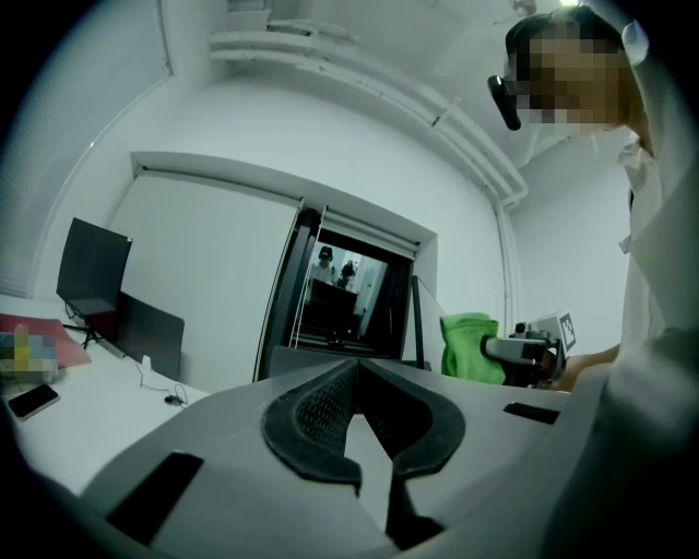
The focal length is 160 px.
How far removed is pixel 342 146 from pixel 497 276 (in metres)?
1.708

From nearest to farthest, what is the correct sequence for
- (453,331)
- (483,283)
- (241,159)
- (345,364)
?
1. (345,364)
2. (453,331)
3. (241,159)
4. (483,283)

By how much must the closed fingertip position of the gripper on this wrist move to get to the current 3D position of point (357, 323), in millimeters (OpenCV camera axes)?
(17, 289, 1090)

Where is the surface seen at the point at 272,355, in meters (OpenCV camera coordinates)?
(-0.289, 0.275, 0.517)

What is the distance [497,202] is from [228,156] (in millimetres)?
2592

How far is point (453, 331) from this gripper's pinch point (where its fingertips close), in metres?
0.142

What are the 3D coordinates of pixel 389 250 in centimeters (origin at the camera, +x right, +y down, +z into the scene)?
(23.9, -18.6, 110.5)

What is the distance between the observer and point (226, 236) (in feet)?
2.296

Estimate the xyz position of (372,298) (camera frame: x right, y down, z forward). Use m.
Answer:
(0.144, 0.162, 1.267)

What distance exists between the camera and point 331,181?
79.2cm

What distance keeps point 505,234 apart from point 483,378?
2080 mm

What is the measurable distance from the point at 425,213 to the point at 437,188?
1.233 feet

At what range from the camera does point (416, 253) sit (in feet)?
3.811

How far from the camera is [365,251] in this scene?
117.9cm

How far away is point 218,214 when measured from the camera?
0.697 m

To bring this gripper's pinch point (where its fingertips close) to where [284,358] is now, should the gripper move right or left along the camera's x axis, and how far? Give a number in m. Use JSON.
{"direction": "left", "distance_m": 0.255}

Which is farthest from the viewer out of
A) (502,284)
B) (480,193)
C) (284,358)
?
(480,193)

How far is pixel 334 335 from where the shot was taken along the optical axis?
1.125m

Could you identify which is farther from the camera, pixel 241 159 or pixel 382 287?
pixel 382 287

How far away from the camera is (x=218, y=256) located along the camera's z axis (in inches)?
26.46

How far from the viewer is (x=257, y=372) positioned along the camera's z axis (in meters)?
0.656

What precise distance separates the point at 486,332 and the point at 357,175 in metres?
0.976

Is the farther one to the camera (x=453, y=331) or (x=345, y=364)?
(x=453, y=331)

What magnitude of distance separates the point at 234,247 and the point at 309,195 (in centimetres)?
48.8

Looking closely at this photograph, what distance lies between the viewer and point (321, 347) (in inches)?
41.63

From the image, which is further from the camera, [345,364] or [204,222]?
[204,222]

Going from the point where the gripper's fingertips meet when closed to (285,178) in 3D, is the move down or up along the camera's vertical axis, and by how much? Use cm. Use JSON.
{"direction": "up", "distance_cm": 56.9}
